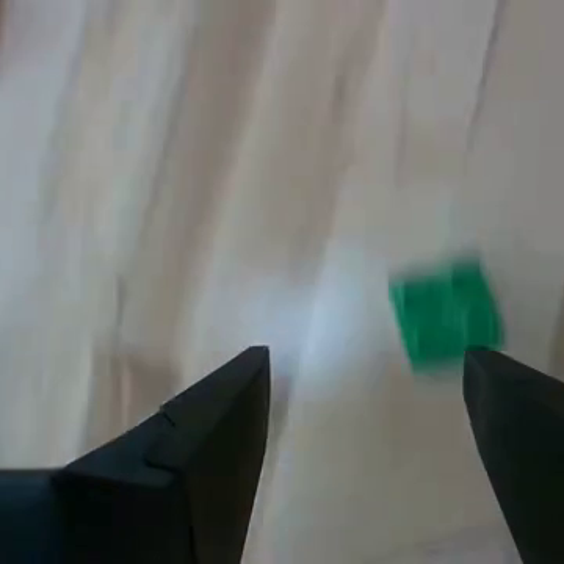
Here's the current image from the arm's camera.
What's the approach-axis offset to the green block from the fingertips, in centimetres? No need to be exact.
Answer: 6
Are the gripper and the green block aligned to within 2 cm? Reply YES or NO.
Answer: NO
